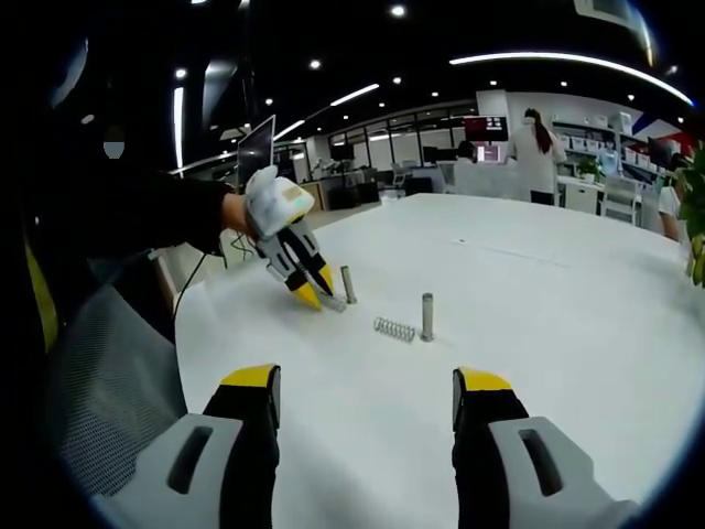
How far is pixel (553,309) from me, looking through this camera?
A: 0.07 m B: 0.04 m C: 0.13 m D: 0.24 m
Answer: D
Is pixel (327,163) set back farther from the camera than pixel (183,272)?
A: No B: Yes
Answer: B
Distance of pixel (367,121) from the lens?
A: 1.39 m B: 2.74 m C: 0.71 m D: 5.39 m
Answer: D
Depth comparison between pixel (499,122) and pixel (367,155): which is farther?
A: pixel (499,122) B: pixel (367,155)
Answer: B
I'm checking: pixel (408,144) further than 8 m from the camera?
A: Yes B: No
Answer: B
Pixel (499,122) to pixel (183,272), how far?
A: 4.28 m B: 2.07 m
Answer: A
How long would a straight line from pixel (553,309) to pixel (367,155) be?
A: 6.35 m B: 12.72 m C: 3.17 m
Answer: A
